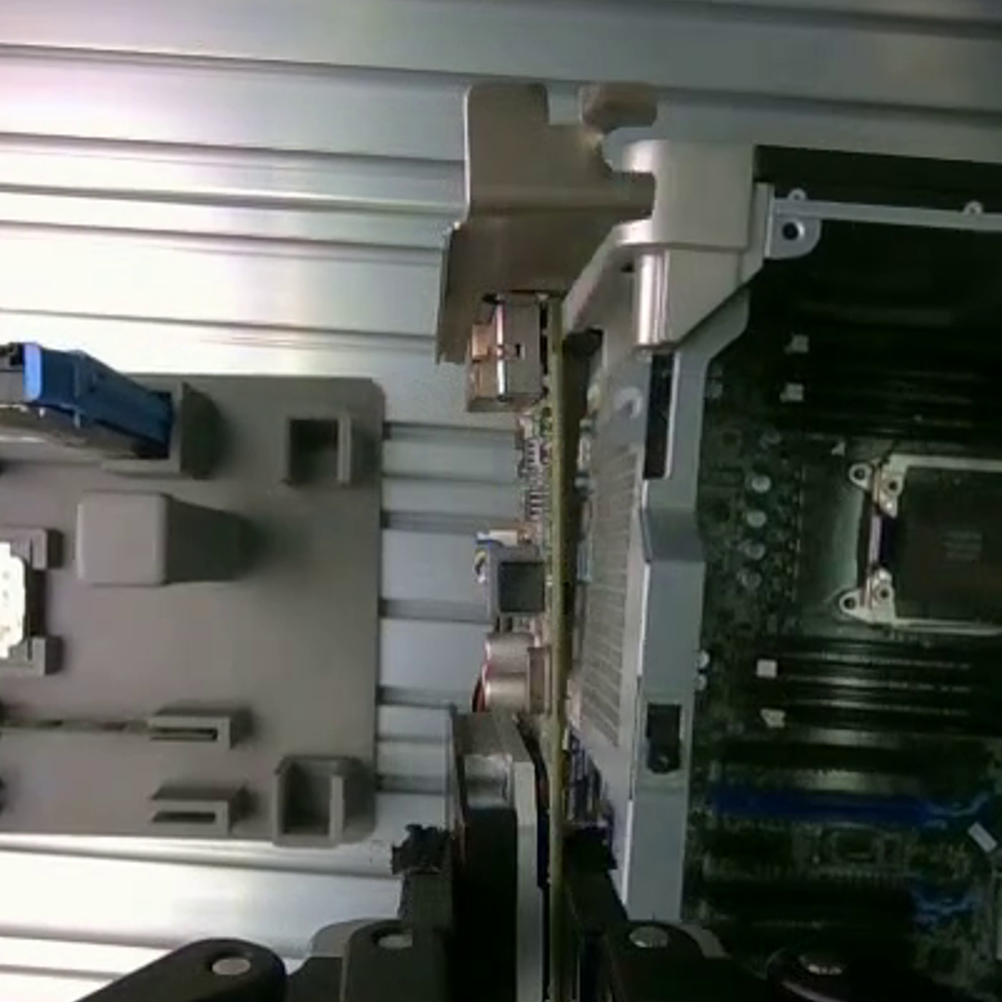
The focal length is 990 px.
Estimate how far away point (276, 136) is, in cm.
44.0
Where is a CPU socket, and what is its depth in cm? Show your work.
Location: (960, 533)
Endpoints: (947, 632), (958, 457)
Span in pixels = √((958 − 947)² + (632 − 457)²) = 175 px
True span ≈ 7.6 cm
Depth = focal length × true span / span in pixels = 990 × 7.6 / 175 = 43.0 cm
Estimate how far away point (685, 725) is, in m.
0.277
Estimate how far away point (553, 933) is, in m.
0.135
